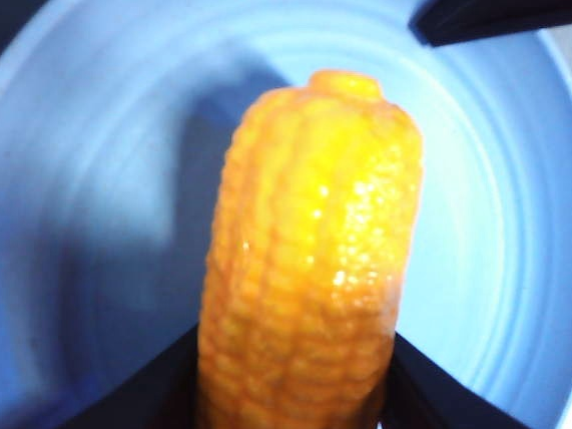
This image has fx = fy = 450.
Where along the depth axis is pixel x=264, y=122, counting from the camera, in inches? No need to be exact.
Pixel x=264, y=122 sits about 4 in away.
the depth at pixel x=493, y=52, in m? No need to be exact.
Around 0.15 m.
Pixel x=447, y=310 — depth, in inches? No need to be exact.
Maybe 7 in.
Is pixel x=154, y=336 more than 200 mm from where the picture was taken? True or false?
False
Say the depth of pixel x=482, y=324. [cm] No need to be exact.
That's 17 cm.
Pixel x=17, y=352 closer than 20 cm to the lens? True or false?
True
